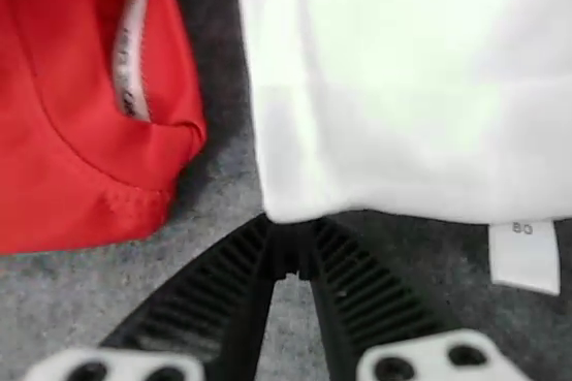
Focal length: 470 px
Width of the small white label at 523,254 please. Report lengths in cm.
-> 1.7cm
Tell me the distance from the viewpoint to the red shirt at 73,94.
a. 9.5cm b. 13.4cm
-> b. 13.4cm
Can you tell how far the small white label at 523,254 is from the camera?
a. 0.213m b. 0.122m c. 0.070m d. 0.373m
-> b. 0.122m
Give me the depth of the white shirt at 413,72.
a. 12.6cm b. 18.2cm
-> a. 12.6cm
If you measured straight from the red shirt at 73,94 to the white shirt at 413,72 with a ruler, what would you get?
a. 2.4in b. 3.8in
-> b. 3.8in
